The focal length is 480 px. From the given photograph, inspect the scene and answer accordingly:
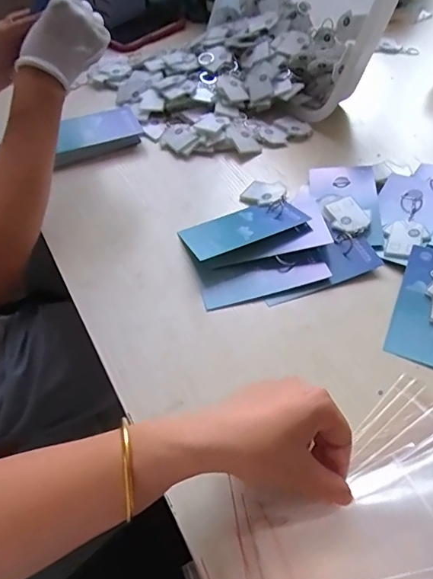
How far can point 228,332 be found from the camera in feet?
1.561

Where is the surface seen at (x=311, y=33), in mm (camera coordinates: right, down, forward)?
(161, -432, 786)

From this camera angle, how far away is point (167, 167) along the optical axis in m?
0.657

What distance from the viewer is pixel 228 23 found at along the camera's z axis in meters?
0.859

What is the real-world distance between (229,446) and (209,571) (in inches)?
3.69

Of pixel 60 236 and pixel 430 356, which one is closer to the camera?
pixel 430 356

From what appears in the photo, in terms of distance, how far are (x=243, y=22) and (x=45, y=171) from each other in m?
0.526

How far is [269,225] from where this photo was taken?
1.763ft

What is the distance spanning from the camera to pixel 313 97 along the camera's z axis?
719 millimetres

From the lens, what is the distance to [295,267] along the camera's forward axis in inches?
20.22

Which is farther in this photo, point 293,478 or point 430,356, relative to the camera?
point 430,356

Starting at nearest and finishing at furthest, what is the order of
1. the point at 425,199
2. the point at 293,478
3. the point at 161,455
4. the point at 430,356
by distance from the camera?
the point at 161,455
the point at 293,478
the point at 430,356
the point at 425,199

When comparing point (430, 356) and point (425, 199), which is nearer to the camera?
point (430, 356)

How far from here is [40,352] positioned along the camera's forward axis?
2.290 ft

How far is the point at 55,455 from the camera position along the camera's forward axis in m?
0.331

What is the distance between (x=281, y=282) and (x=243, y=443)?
8.89 inches

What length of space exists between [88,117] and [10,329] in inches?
12.76

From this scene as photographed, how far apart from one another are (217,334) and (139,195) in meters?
0.244

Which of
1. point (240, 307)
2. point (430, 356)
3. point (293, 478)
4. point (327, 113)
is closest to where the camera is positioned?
point (293, 478)

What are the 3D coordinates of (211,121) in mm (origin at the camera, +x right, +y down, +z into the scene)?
(-8, -248, 700)

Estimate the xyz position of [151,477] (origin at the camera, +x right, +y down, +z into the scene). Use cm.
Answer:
(-4.0, 11.7, 31.2)

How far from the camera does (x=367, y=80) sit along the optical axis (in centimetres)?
83.6

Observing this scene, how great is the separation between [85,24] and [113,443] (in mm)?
464
